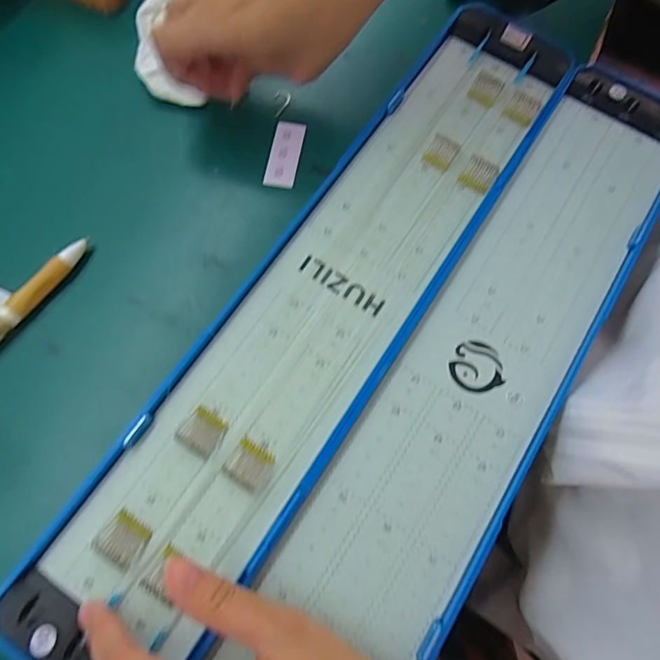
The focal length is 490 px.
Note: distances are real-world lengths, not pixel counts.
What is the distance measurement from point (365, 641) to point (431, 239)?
0.210m

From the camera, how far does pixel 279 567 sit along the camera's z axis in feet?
0.761

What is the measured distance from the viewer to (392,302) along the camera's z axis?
0.276 meters

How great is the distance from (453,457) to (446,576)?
2.16 inches

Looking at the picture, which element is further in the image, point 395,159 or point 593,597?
point 395,159

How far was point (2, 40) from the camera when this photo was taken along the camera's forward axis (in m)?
0.341

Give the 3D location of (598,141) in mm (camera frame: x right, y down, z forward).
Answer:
(176, -123, 315)

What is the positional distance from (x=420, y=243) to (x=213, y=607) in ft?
0.690

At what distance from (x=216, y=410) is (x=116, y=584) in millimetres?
89

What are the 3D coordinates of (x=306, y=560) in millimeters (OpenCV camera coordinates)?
(-11, 109, 233)

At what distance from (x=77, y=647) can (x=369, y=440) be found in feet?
0.515

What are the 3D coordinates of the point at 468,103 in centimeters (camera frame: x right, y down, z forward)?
(9.2, -15.1, 32.1)

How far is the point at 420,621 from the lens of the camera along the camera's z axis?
0.743 ft

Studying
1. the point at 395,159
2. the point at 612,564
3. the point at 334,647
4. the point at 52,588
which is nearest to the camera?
the point at 334,647

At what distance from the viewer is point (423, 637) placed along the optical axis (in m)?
0.225

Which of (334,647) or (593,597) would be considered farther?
(593,597)

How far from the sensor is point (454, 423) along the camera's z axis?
0.838 feet

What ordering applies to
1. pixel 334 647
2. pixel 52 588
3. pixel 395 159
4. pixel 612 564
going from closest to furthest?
pixel 334 647
pixel 52 588
pixel 612 564
pixel 395 159

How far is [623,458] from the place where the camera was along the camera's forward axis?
0.224m

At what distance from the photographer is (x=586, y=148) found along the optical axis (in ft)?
1.022

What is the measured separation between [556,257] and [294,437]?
18.3 cm

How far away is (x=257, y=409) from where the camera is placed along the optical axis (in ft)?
0.839
